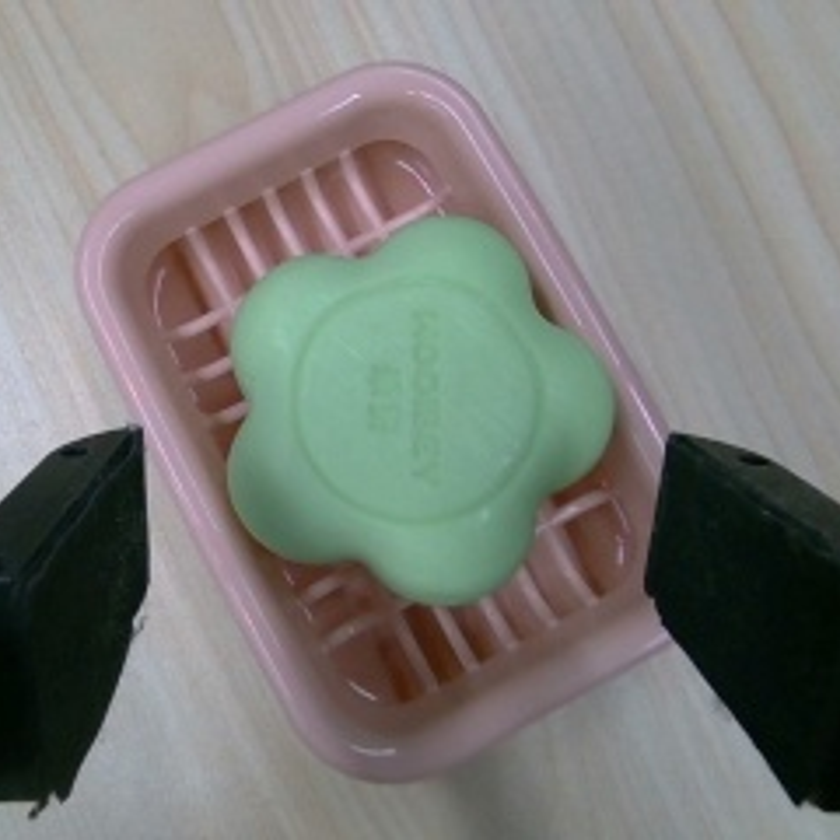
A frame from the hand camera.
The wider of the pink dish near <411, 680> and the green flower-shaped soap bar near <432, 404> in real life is the pink dish.
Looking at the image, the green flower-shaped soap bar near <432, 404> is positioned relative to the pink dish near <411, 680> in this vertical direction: up.
